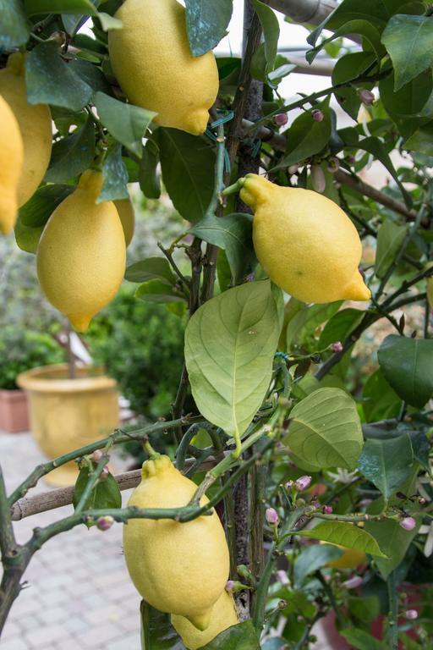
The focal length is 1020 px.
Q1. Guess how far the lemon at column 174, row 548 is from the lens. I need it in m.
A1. Its depth is about 0.598 metres.

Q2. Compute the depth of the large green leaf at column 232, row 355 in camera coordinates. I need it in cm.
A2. Depth: 62.9 centimetres.

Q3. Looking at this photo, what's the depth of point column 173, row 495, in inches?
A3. Roughly 24.0 inches.

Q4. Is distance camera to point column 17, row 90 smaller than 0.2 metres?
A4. Nope.

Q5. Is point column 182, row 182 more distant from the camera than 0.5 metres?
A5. Yep.

